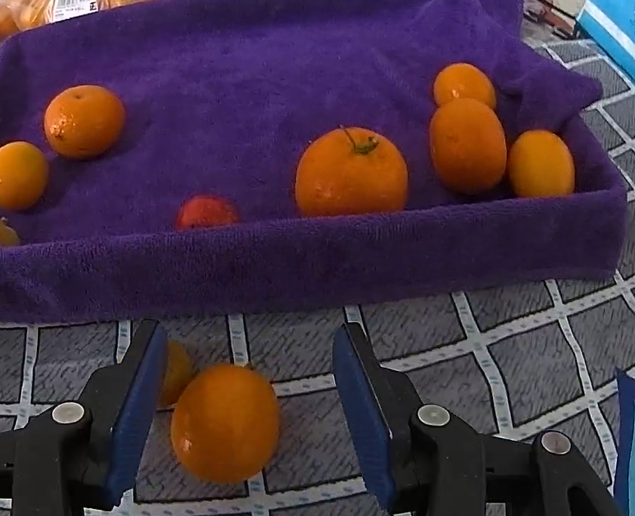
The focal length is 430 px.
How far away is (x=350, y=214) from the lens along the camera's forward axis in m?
0.145

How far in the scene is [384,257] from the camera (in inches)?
5.57

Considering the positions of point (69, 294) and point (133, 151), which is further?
point (133, 151)

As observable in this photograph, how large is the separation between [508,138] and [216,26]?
19.6cm

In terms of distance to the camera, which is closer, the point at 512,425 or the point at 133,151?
the point at 512,425

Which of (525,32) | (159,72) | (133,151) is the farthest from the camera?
(525,32)

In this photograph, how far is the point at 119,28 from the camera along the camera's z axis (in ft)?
0.774

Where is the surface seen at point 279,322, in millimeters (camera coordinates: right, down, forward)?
(-13, 23, 152)

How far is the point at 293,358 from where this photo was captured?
0.483 ft

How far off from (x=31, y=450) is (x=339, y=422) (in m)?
0.096

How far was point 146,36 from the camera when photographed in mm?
243

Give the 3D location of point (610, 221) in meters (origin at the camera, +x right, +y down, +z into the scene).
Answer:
(0.120, -0.012, 0.145)

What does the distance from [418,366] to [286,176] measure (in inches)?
3.83

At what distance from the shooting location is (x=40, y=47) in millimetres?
224

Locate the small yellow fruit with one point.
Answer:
(176, 369)

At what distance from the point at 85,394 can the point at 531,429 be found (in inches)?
5.43

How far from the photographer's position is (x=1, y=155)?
0.154m

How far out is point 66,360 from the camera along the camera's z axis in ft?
0.453
